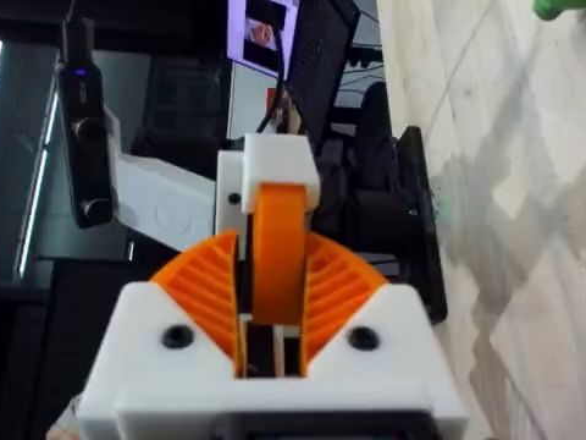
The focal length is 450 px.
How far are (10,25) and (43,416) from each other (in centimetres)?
239.6

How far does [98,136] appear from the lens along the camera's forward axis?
0.290 metres

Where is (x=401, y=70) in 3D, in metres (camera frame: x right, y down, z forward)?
(0.124, -0.173, 0.523)

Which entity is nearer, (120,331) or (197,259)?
(120,331)

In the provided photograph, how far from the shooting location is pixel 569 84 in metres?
0.264

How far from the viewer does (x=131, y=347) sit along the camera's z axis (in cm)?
10.8

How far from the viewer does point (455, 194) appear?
0.386 meters

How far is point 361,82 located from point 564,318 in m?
2.116

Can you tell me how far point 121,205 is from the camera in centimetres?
31.6

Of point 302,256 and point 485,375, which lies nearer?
point 302,256

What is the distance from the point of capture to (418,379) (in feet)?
0.347

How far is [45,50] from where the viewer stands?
115.33 inches

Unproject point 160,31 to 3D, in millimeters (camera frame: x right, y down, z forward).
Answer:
(-815, -1162, 2677)

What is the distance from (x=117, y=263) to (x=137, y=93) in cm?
151.7

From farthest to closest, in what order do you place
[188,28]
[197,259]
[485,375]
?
[188,28] → [485,375] → [197,259]

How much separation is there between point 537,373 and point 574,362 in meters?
0.030

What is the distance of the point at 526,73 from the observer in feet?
0.987

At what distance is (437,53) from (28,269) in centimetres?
283.8

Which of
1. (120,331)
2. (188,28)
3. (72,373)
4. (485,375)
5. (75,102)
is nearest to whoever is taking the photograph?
(120,331)

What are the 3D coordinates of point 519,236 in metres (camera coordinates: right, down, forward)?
(0.146, 0.011, 0.301)

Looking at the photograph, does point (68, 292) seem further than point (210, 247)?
Yes

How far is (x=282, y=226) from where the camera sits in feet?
0.504

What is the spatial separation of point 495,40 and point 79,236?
296.8cm
